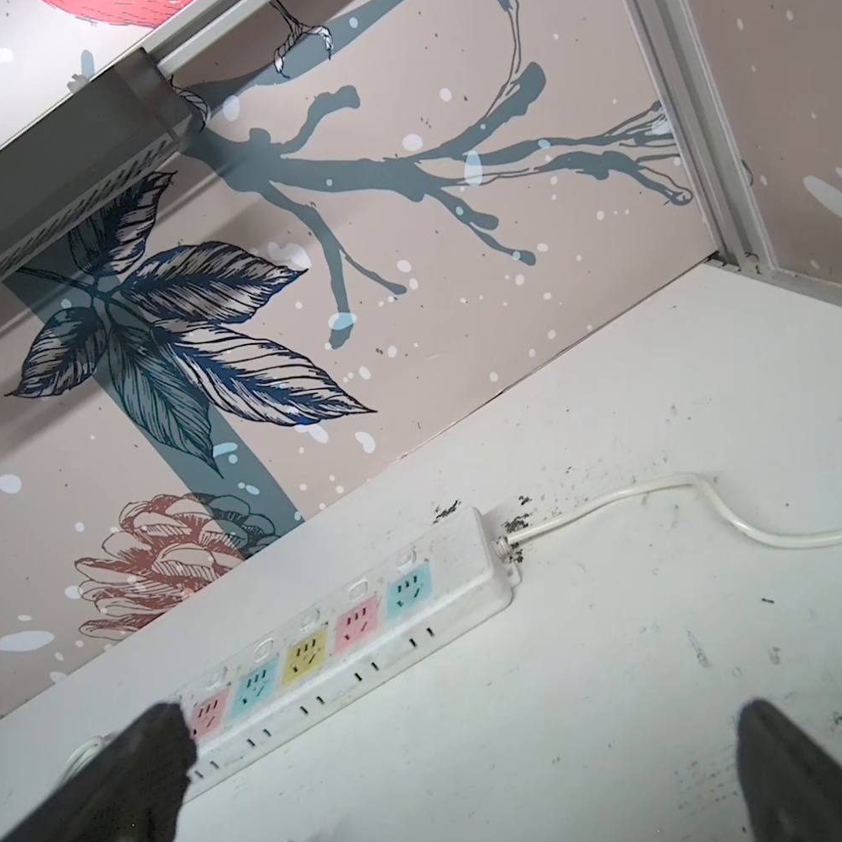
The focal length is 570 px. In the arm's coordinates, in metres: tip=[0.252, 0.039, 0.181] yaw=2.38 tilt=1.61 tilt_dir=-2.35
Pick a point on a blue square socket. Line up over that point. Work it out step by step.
Blue square socket: at (409, 589)
Where the gripper would land: below the picture
Offset right in the picture ~ -0.120 m
Offset up in the picture ~ 0.236 m
Picture right, in the arm's axes = (cos(yaw), sin(yaw)) = (cos(2.38), sin(2.38)) = (-0.724, 0.690)
Picture up, in the arm's axes = (-sin(yaw), cos(yaw)) = (-0.690, -0.724)
Move = offset right * picture right + offset up * picture up = -0.120 * (-0.724, 0.690) + 0.236 * (-0.690, -0.724) = (-0.076, -0.254) m
Goal = tip + move = (0.252, 0.039) + (-0.076, -0.254) = (0.176, -0.215) m
Distance to move = sqrt((-0.076)**2 + (-0.254)**2) = 0.265 m
Lined up to begin with (within 0.02 m)? 0.265 >= 0.02, so no
